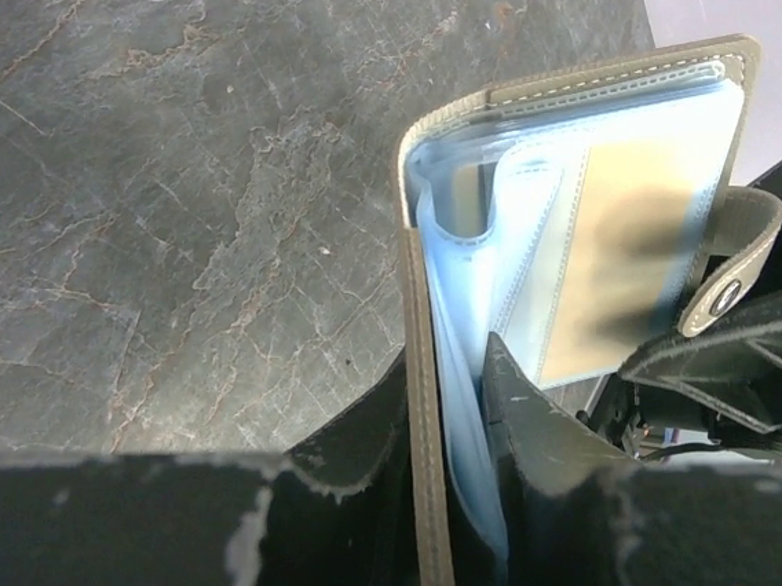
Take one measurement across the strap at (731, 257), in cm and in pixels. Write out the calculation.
True size ≈ 4.0 cm
Edges: (700, 331), (761, 190)
Apparent size = √((761 - 700)² + (331 - 190)²) = 154 px
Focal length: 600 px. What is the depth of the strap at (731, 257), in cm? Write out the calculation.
Distance = focal length · true size / apparent size = 600 · 4.0 / 154 = 15.6 cm
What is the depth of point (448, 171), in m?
0.117
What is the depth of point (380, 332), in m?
0.284
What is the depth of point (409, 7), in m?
0.309
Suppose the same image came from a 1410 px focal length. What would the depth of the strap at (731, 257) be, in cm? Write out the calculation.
Distance = focal length · true size / apparent size = 1410 · 4.0 / 154 = 36.6 cm
